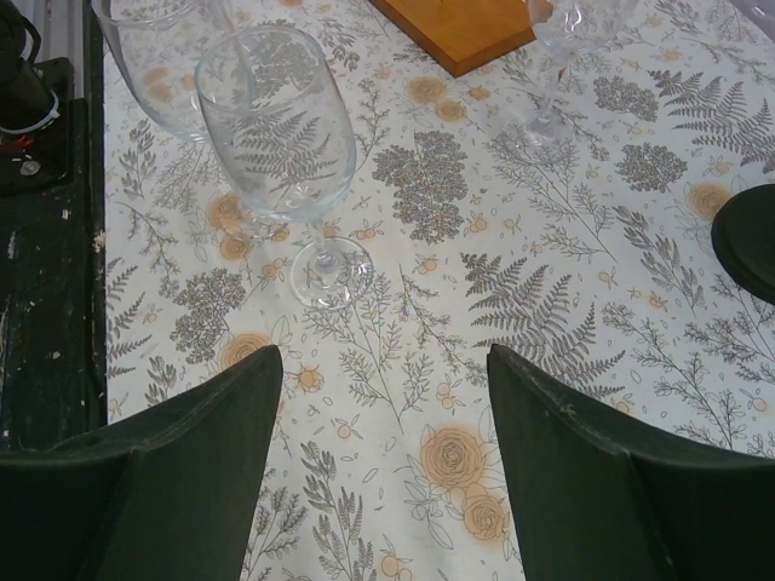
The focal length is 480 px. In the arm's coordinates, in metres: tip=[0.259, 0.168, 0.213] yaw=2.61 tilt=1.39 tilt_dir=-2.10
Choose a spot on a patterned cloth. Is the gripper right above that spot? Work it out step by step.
Patterned cloth: at (577, 263)
Going straight down, the gripper lands at: (399, 468)
Error right in the picture: about 0.148 m
Error up in the picture: about 0.158 m
Picture right, in the arm's axes = (cos(yaw), sin(yaw)) = (cos(2.61), sin(2.61)) = (-0.862, 0.507)
Picture up, in the arm's axes = (-sin(yaw), cos(yaw)) = (-0.507, -0.862)
Move = error right * picture right + error up * picture up = 0.148 * (-0.862, 0.507) + 0.158 * (-0.507, -0.862) = (-0.208, -0.061) m
Target = tip + move = (0.259, 0.168) + (-0.208, -0.061) = (0.051, 0.107) m
Distance to move = sqrt((-0.208)^2 + (-0.061)^2) = 0.217 m
Lined up (within 0.02 m)? 0.217 >= 0.02, so no
